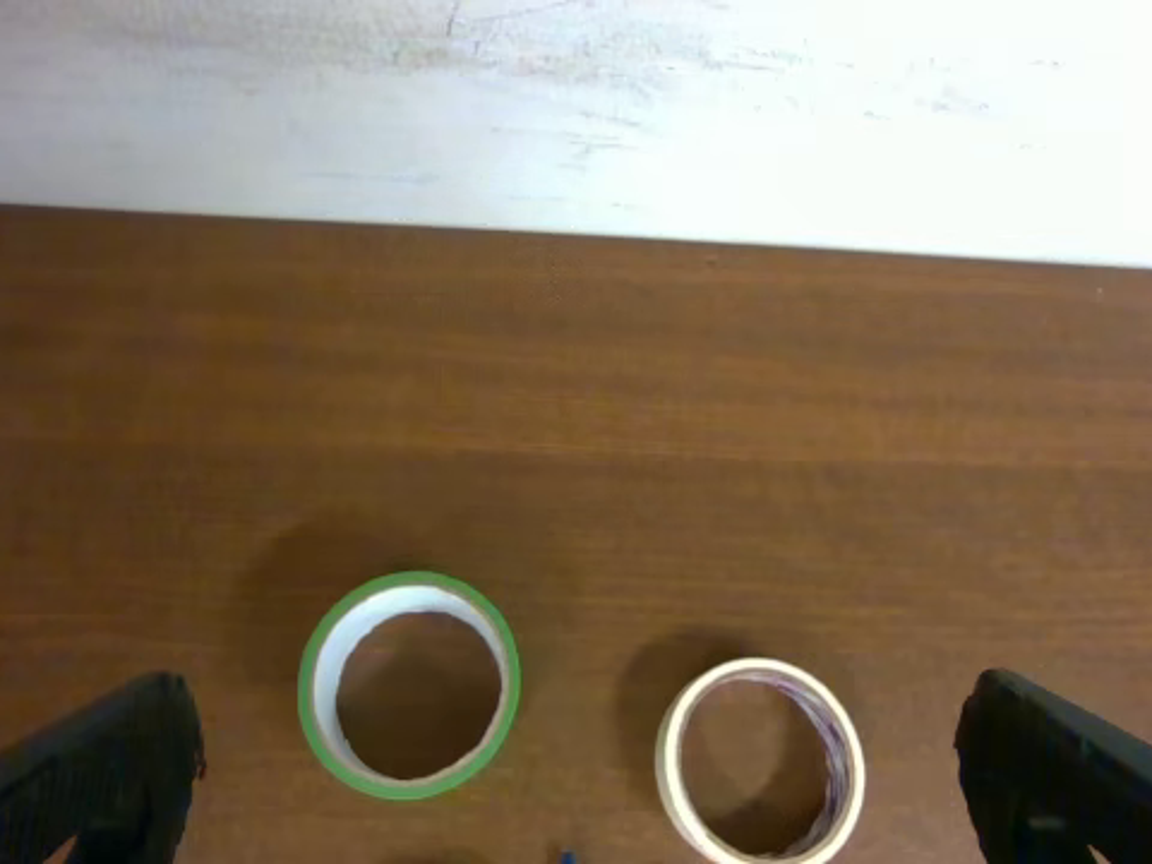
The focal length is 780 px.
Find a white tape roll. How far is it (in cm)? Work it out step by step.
Location: (850, 752)
Edge pixels: (656, 760), (862, 760)
Size in pixels = 862 − 656 = 206 px
Actual size ≈ 9.3 cm
Depth = focal length × actual size / size in pixels = 780 × 9.3 / 206 = 35.2 cm
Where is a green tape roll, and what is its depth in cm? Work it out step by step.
Location: (411, 591)
Edge pixels: (409, 572), (409, 800)
Size in pixels = 800 − 572 = 228 px
Actual size ≈ 8.9 cm
Depth = focal length × actual size / size in pixels = 780 × 8.9 / 228 = 30.4 cm
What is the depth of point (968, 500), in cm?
43.6
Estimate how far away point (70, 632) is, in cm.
35.6
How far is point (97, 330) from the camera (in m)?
0.422
